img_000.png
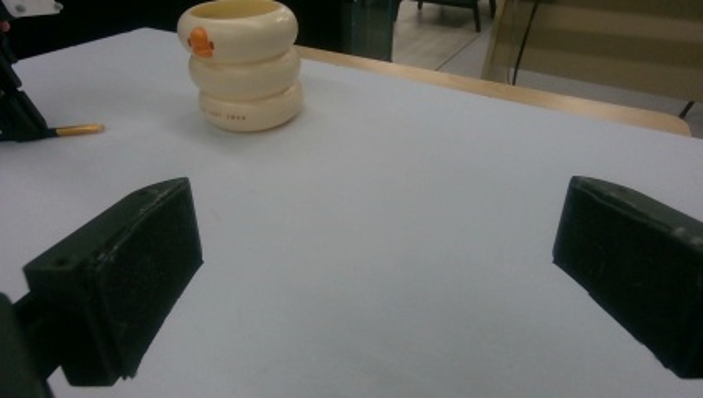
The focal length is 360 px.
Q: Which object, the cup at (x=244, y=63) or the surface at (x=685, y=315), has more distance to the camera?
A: The cup at (x=244, y=63)
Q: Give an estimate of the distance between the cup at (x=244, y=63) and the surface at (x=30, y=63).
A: 16.1 inches
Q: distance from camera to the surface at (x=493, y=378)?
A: 6.5 inches
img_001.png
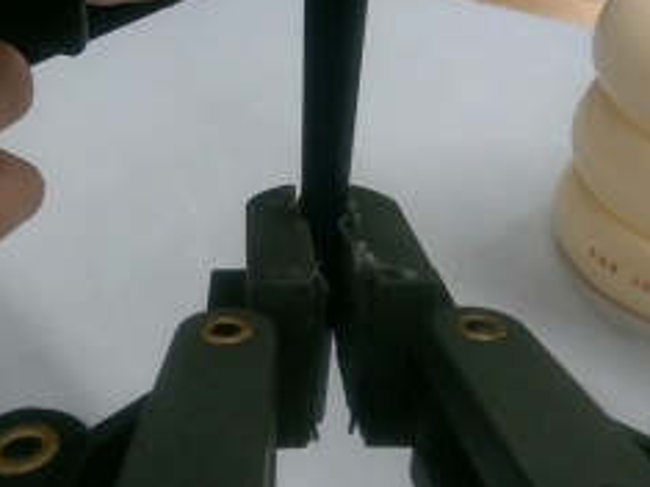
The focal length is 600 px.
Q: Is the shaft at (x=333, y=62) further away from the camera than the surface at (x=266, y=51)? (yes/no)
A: No
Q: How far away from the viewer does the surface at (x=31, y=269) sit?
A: 10.1 inches
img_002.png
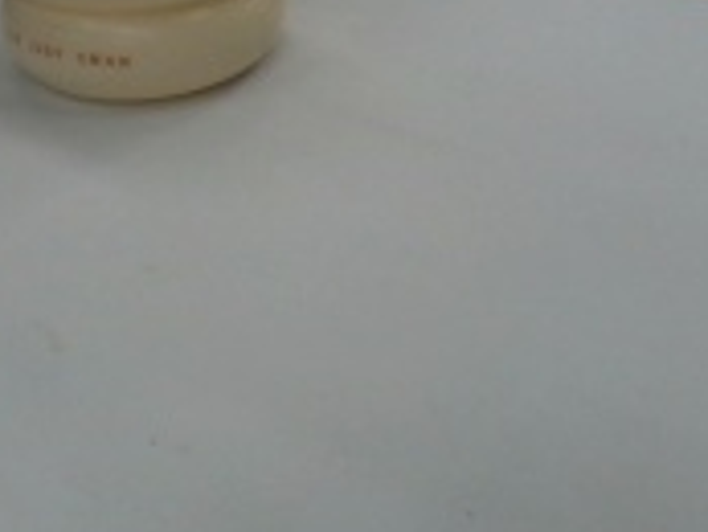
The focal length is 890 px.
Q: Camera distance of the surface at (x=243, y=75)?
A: 12.7 inches
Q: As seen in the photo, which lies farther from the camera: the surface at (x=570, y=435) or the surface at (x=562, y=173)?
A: The surface at (x=562, y=173)
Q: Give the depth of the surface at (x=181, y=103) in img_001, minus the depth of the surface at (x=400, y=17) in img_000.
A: -123.3 inches
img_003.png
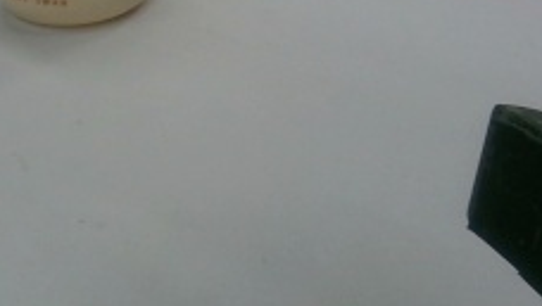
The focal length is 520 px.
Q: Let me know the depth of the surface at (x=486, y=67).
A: 11.4 inches
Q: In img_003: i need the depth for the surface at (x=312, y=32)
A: 12.1 inches
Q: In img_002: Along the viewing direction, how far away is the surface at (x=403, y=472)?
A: 7.2 inches
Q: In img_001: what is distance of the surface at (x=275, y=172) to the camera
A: 11.7 inches
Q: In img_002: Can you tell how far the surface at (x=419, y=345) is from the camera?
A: 8.4 inches
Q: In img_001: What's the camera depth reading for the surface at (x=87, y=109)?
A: 14.2 inches
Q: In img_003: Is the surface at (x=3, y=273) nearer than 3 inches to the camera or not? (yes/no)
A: No
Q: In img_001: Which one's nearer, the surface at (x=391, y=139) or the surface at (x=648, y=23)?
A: The surface at (x=648, y=23)
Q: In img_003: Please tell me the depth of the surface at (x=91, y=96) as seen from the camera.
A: 9.5 inches
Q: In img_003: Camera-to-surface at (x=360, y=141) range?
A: 9.2 inches
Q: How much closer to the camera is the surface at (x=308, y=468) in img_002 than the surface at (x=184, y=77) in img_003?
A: 3.0 inches
